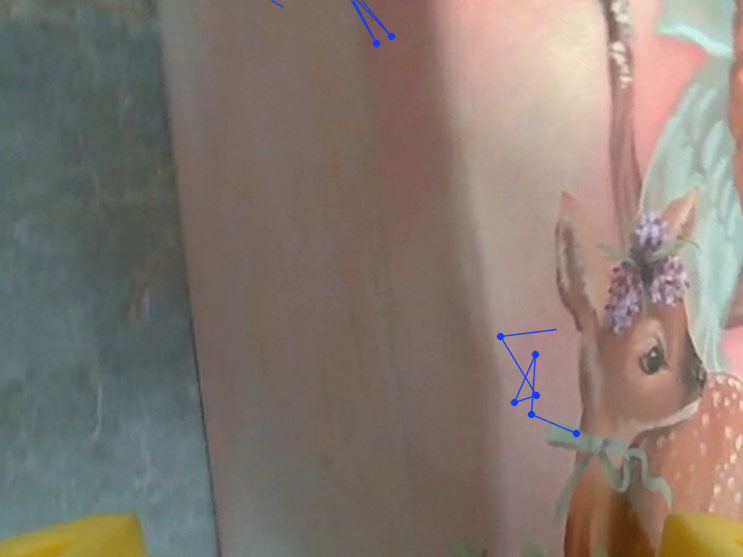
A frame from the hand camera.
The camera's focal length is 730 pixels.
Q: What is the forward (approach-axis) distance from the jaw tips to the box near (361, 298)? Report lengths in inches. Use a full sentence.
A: In the pointing direction, the distance still to close between the jaws and the box near (361, 298) is 0.3 in.
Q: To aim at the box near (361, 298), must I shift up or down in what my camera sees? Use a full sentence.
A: To aim directly at the box near (361, 298), the end effector must shift, in its own camera frame, up.
